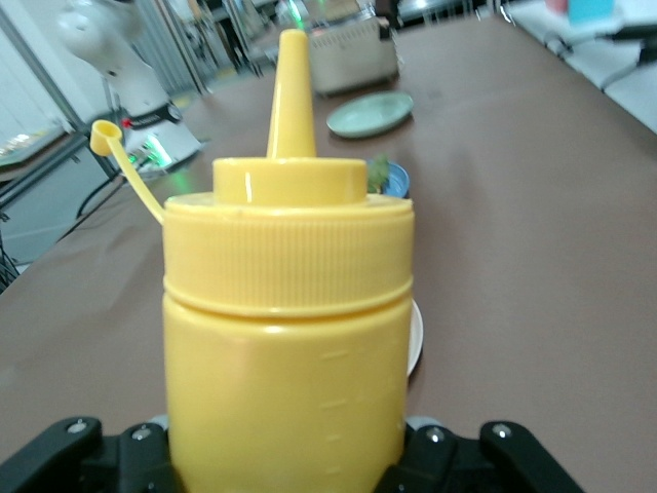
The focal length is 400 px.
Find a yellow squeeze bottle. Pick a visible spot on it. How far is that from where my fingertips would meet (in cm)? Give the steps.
Where the fingertips would meet: at (304, 392), depth ≈ 16.4 cm
Yellow squeeze bottle: at (288, 279), depth ≈ 7.7 cm
Ahead = object depth − fingertip depth = 7.7 − 16.4 = -8.7 cm
Right of the fingertips ≈ 0.3 cm
Down from the fingertips ≈ -5.4 cm
Distance = √(ahead² + right² + down²) = √((-8.7)² + 0.3² + (-5.4)²) = 10.2 cm
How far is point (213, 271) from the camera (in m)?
0.080
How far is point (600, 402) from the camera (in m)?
0.326
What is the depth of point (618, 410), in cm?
31.8
